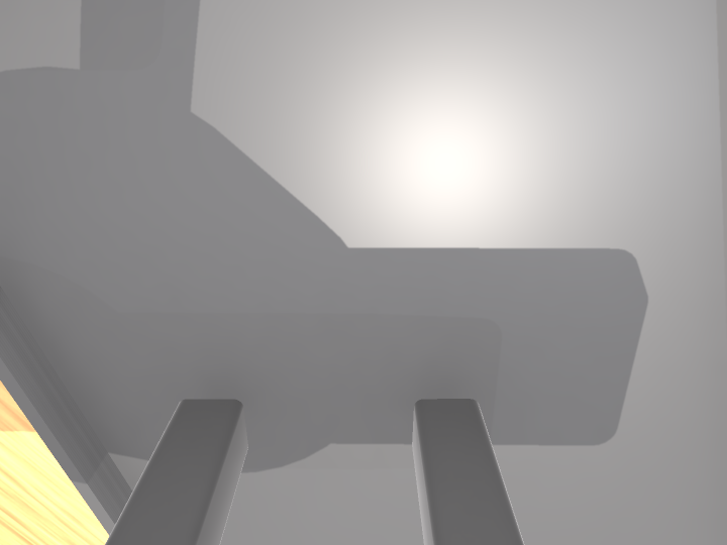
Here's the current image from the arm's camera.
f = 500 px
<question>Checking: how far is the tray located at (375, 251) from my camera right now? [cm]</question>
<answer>About 9.8 centimeters.</answer>
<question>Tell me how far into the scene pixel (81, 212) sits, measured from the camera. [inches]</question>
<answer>About 3.8 inches.</answer>
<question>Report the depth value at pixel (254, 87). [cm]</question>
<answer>About 8.7 centimeters.</answer>
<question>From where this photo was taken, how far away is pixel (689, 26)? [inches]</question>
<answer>About 3.2 inches.</answer>
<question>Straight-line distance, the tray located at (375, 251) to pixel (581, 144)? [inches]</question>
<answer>About 1.7 inches.</answer>
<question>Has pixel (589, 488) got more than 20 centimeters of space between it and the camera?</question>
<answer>No.</answer>
